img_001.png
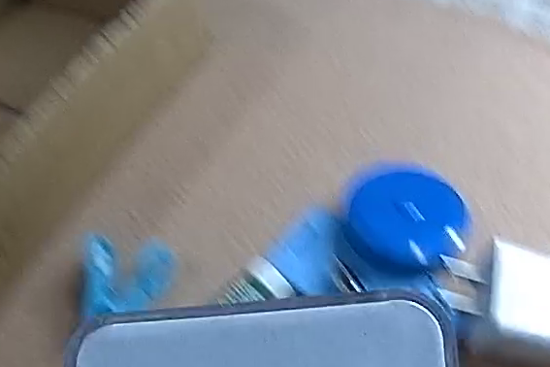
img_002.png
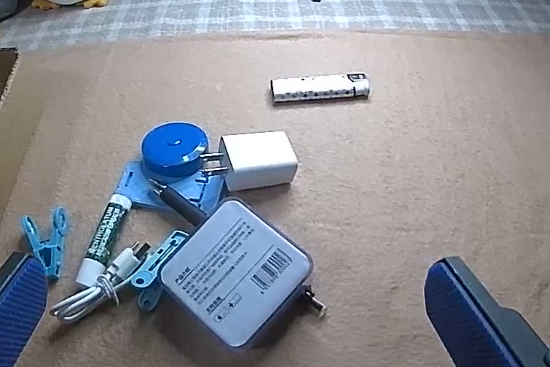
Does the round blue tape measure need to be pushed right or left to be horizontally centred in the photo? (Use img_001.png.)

Left.

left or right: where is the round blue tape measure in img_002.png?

Left.

